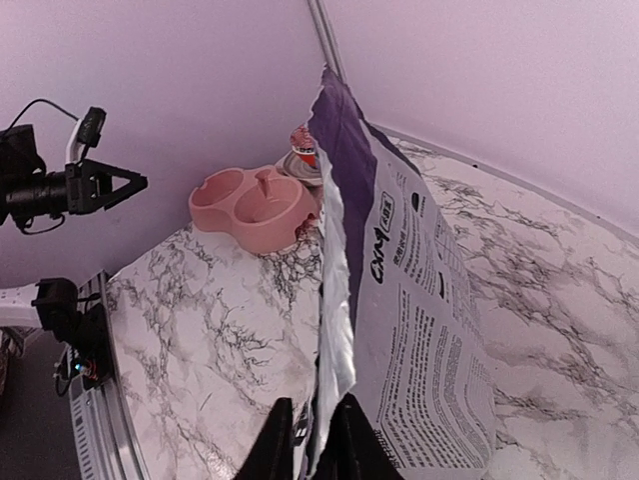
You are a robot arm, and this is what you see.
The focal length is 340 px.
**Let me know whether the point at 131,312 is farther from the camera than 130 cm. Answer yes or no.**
no

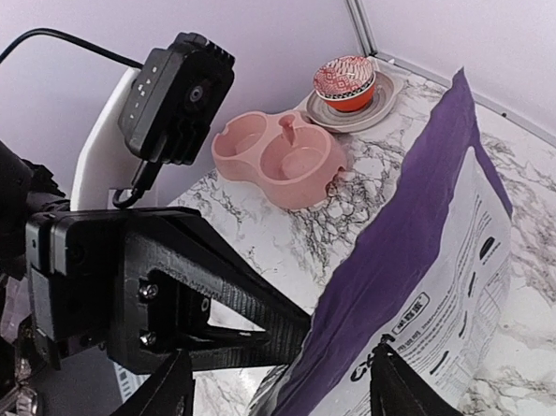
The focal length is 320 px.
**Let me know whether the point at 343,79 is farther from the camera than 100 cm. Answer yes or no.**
no

